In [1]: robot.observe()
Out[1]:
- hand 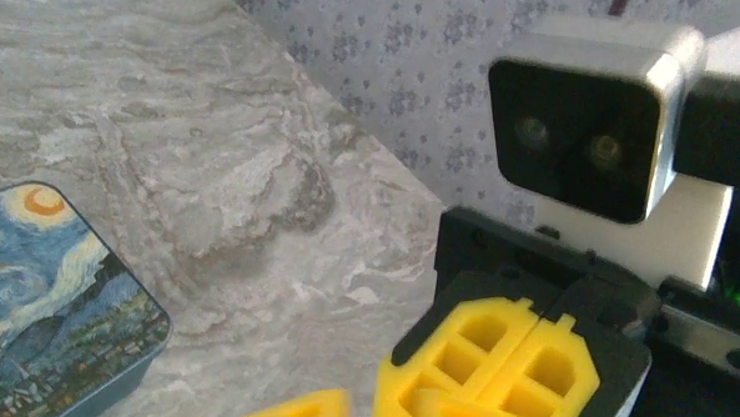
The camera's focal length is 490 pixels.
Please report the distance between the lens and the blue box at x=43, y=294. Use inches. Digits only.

10.1

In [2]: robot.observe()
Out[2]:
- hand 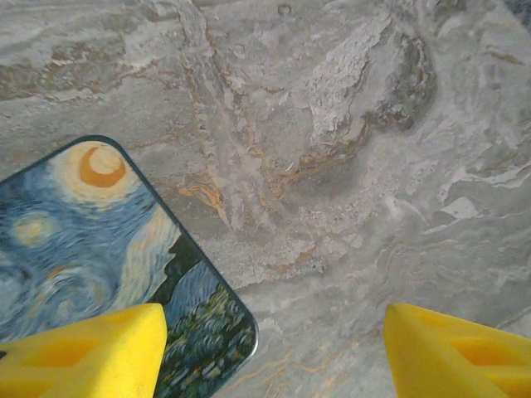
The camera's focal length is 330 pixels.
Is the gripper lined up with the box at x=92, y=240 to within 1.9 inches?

No.

